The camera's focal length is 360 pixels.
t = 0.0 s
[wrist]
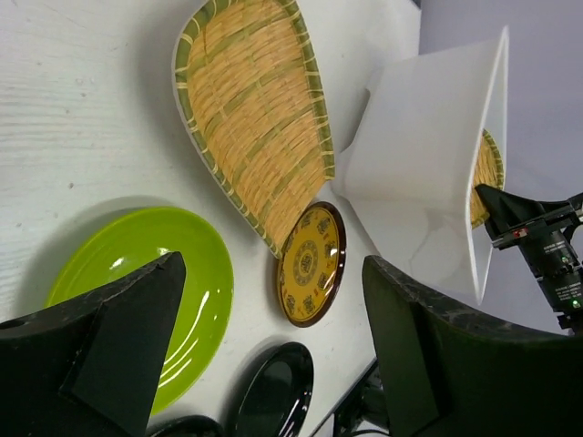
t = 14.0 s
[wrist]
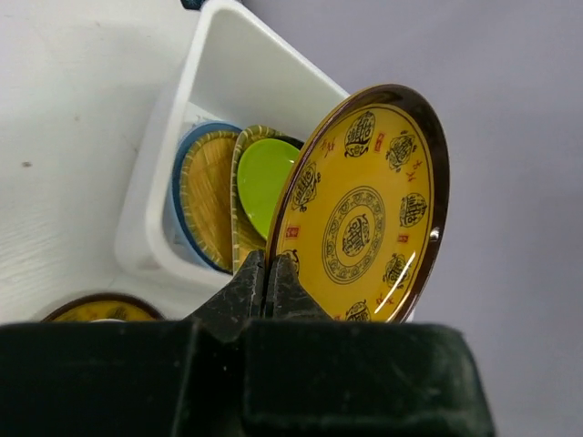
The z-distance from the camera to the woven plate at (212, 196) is 41cm.
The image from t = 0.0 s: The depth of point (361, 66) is 50cm.
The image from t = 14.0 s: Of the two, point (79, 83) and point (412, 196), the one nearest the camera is point (412, 196).
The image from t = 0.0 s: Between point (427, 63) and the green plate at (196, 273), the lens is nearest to the green plate at (196, 273).
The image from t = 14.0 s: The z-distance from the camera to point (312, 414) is 3cm.
